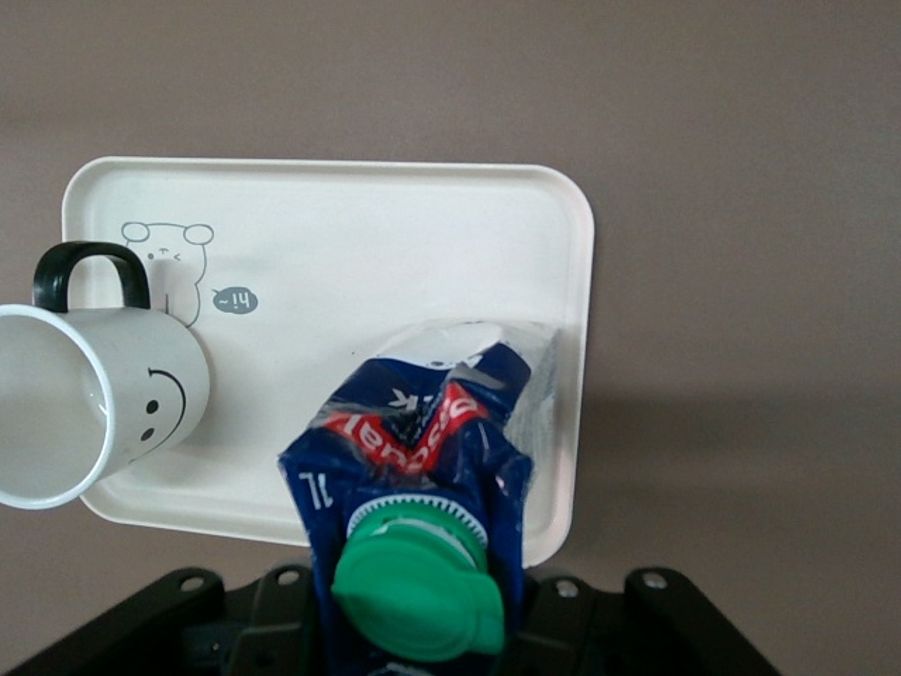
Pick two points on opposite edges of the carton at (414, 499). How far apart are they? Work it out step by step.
Physical size ~ 4.5 cm
Edge pixels: (293, 499), (525, 499)
Size in pixels = 525 - 293 = 232 px
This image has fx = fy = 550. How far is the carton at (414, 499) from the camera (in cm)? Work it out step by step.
Depth = focal length * physical size / size in pixels = 550 * 4.5 / 232 = 10.7 cm
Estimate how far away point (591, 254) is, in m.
0.287
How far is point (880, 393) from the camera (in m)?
0.279
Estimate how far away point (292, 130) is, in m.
0.310
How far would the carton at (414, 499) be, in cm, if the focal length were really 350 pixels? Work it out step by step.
Depth = focal length * physical size / size in pixels = 350 * 4.5 / 232 = 6.8 cm
